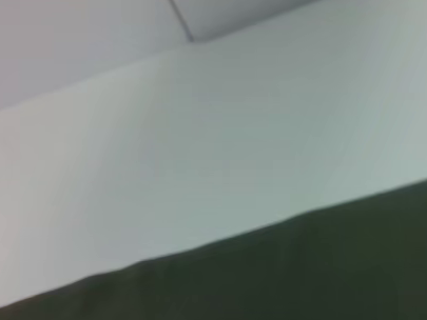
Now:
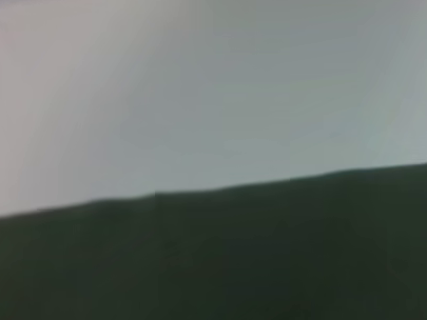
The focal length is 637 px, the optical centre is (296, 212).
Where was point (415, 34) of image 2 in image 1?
[365, 76]
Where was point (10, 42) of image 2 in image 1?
[6, 144]
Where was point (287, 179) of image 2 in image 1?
[256, 229]
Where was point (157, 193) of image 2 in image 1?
[142, 261]
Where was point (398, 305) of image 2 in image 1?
out of view
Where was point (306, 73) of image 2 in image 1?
[269, 128]
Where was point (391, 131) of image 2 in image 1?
[347, 169]
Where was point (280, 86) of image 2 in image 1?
[247, 144]
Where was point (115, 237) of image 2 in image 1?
[106, 308]
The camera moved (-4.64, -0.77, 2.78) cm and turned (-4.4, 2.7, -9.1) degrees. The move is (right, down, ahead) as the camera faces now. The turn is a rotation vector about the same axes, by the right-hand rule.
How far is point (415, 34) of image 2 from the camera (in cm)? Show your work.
In image 1: (365, 76)
Lens distortion: small
With the camera's turn undone = (365, 76) rotated by (4.4, -2.7, 9.1) degrees = (361, 35)
Disparity in x = 361 − 415 = -54 px
Pixels from centre = 361 − 296 = 65 px
Depth = (focal length × move right − pixels from centre × move ahead) ÷ disparity = (637 × (-4.64) − 65 × 2.78) ÷ (-54) = (-2955.68 − 180.7) ÷ (-54) = -3136.38 ÷ (-54) = 58.1 cm
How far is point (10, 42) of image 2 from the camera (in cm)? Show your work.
In image 1: (6, 144)
Lens distortion: small
With the camera's turn undone = (6, 144) rotated by (4.4, -2.7, 9.1) degrees = (-16, 43)
Disparity in x = -16 − 10 = -26 px
Pixels from centre = -16 − 296 = -312 px
Depth = (focal length × move right − pixels from centre × move ahead) ÷ disparity = (637 × (-4.64) − (-312) × 2.78) ÷ (-26) = (-2955.68 − (-867.36)) ÷ (-26) = -2088.32 ÷ (-26) = 80.3 cm
